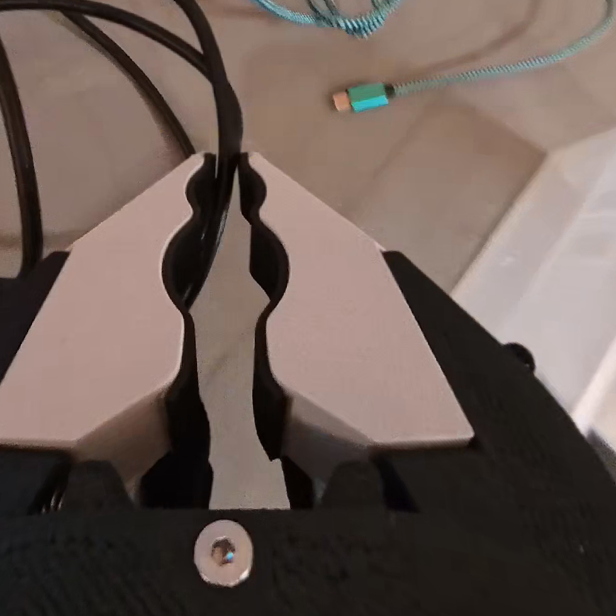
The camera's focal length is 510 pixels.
The surface at [405, 474] and the surface at [565, 305] sit about 137 millimetres from each other.
The surface at [565, 305] sits 184 millimetres from the camera.
Measured from the camera, the surface at [485, 250] is 262 millimetres away.
The range from the camera to the surface at [544, 398] is 79 millimetres.
The camera sees the surface at [228, 386] at a depth of 220 millimetres.
The distance from the camera to the surface at [602, 117] comes out to 288 millimetres.
The distance separating the surface at [485, 250] and the surface at [602, 117] is roughly 108 millimetres.
The surface at [405, 474] is at a depth of 69 millimetres.
